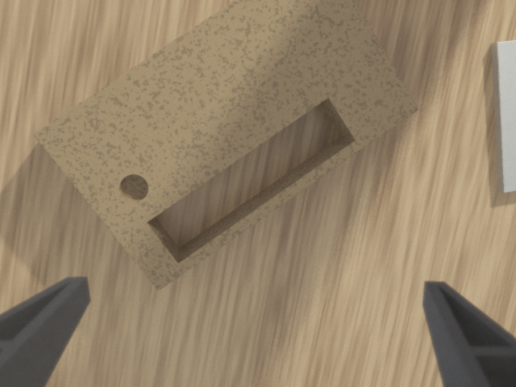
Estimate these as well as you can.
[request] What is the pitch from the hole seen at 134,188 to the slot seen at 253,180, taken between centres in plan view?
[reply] 6.8 cm
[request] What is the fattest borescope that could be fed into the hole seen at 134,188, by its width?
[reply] 1.6 cm
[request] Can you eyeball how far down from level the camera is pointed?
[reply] 78°
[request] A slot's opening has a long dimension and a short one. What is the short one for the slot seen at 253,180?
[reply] 3.1 cm
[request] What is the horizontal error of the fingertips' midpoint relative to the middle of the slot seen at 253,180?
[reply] 2.9 cm
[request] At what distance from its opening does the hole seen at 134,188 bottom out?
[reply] 0.8 cm
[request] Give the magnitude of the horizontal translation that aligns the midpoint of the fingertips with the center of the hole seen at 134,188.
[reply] 4.7 cm
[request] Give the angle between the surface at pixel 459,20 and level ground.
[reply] 0°
